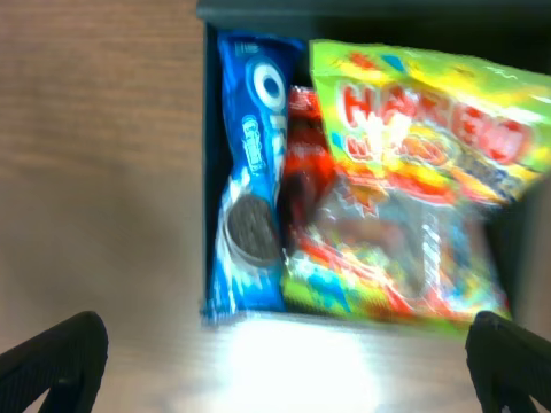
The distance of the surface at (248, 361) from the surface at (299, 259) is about 15.8 centimeters.
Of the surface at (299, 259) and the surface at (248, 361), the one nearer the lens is the surface at (299, 259).
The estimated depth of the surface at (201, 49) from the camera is 29.6 centimeters.
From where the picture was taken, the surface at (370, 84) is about 19.8 centimeters away.
